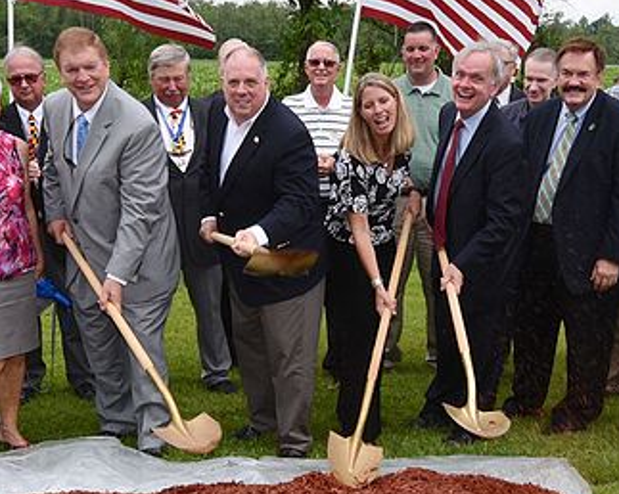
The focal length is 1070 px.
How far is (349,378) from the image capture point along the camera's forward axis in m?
5.82

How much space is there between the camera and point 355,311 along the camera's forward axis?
5788mm

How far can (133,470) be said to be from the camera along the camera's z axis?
508cm

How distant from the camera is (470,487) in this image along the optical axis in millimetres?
4720

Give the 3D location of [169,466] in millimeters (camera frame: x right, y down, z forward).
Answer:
(-676, 1062, 5066)

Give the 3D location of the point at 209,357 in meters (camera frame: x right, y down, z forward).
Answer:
(-0.66, 0.73, 6.97)

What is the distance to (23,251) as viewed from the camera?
5.22 m

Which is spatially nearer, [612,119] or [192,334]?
[612,119]

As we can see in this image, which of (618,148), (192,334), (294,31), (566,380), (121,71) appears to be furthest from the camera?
(121,71)

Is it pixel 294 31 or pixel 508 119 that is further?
pixel 294 31

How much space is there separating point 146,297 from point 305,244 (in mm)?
847

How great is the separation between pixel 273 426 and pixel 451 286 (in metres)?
1.28

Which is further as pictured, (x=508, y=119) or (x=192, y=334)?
(x=192, y=334)

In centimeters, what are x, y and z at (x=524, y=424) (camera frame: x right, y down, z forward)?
(122, 102, 622)

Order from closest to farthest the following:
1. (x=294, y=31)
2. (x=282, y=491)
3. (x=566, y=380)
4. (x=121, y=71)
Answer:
(x=282, y=491), (x=566, y=380), (x=294, y=31), (x=121, y=71)

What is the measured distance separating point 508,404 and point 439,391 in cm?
55

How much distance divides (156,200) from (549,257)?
2254mm

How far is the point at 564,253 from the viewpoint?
5859 mm

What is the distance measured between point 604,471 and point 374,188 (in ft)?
6.00

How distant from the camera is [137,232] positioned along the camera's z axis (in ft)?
16.9

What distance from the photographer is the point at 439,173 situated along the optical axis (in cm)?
587

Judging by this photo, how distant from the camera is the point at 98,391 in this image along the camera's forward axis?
5.61m

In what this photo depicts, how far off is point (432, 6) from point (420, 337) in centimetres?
253
